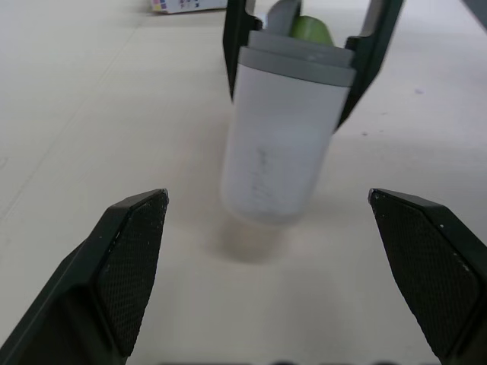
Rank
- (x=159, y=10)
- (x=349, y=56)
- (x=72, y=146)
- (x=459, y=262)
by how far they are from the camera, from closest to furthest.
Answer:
(x=459, y=262)
(x=349, y=56)
(x=72, y=146)
(x=159, y=10)

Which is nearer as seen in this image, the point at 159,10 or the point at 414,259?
the point at 414,259

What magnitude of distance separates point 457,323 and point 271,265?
0.095 metres

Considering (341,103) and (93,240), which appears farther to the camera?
(341,103)

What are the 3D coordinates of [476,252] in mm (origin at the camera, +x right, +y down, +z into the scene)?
(49, 15, 62)

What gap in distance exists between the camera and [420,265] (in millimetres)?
74

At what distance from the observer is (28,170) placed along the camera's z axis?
0.200m

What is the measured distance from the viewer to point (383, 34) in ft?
0.391

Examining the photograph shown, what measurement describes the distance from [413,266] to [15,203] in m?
0.216

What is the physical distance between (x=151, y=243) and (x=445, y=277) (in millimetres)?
75

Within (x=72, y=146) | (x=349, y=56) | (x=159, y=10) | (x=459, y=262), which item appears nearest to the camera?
(x=459, y=262)

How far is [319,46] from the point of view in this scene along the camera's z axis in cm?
10.6

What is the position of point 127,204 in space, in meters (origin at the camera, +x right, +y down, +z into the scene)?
(-0.031, 0.006, 0.078)

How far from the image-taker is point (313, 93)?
10.9 centimetres

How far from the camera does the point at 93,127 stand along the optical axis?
226 millimetres

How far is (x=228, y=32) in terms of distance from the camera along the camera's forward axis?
137 mm

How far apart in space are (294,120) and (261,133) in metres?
0.014

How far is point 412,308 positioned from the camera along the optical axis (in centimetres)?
7.9

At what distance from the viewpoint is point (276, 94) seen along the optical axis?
11.0 cm

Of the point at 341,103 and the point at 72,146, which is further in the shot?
the point at 72,146

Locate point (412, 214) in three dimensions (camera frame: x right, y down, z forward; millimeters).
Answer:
(45, 8, 78)
